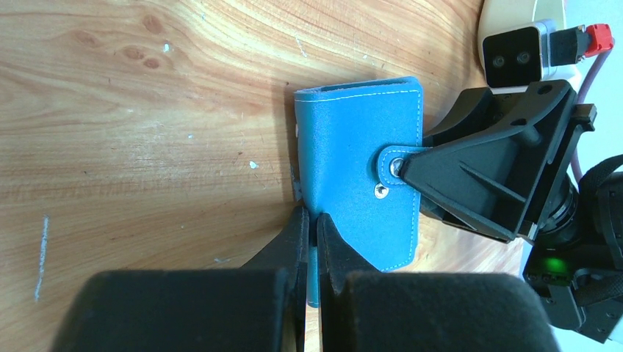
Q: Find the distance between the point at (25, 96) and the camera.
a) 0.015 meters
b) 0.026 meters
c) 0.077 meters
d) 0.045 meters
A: c
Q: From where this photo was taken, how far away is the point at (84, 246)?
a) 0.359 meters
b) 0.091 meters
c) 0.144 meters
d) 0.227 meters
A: b
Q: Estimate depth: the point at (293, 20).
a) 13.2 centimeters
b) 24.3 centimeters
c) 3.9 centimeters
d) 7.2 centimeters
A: a
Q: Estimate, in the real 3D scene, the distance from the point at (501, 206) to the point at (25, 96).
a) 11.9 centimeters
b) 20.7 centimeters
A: b
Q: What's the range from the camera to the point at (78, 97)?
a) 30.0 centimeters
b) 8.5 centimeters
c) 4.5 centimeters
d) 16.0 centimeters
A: b
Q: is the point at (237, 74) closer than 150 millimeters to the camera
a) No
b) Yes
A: b
